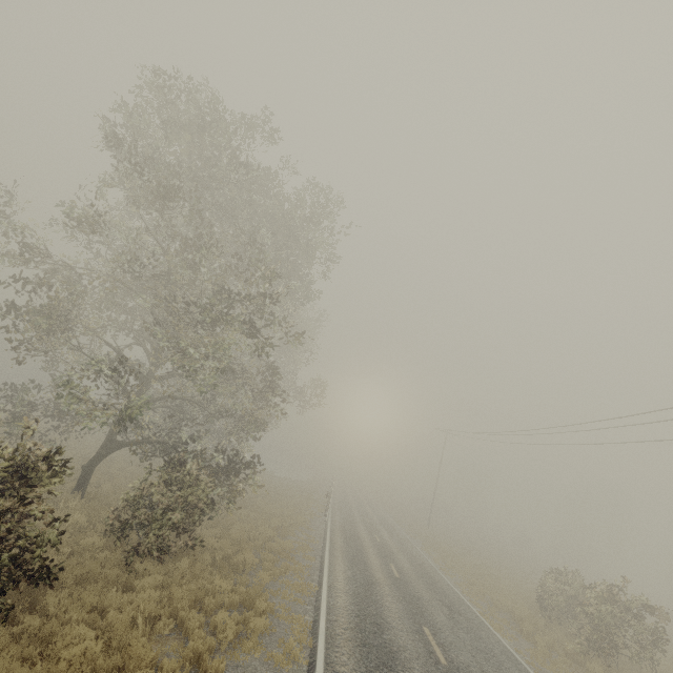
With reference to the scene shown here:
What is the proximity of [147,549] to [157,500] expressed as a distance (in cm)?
130

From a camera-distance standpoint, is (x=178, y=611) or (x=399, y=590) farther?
(x=399, y=590)

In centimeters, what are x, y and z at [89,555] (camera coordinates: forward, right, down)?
(950, -696, 619)

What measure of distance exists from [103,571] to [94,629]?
2.22 meters

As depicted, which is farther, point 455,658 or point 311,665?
point 455,658

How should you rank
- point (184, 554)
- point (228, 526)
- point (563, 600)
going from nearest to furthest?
point (184, 554) → point (228, 526) → point (563, 600)

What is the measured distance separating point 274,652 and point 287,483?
32.4m

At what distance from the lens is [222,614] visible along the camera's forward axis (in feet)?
26.6

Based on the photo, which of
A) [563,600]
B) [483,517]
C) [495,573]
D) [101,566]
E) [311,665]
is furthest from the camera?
[483,517]

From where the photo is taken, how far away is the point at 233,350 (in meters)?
24.3

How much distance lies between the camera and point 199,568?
1045 centimetres

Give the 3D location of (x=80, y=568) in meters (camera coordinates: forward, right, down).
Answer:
(8.54, -6.50, 5.88)

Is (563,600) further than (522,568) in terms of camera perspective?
No

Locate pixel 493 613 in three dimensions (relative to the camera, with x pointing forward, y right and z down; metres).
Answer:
(16.75, 7.83, 13.79)

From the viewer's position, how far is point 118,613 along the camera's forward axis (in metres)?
7.50

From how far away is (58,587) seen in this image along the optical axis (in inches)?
311

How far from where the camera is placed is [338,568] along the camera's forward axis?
15.4 m

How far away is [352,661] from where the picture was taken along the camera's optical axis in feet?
27.8

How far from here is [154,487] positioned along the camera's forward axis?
11227 mm

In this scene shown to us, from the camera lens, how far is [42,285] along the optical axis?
470 inches

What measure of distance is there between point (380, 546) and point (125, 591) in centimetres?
1727

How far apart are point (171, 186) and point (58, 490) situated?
40.2 ft
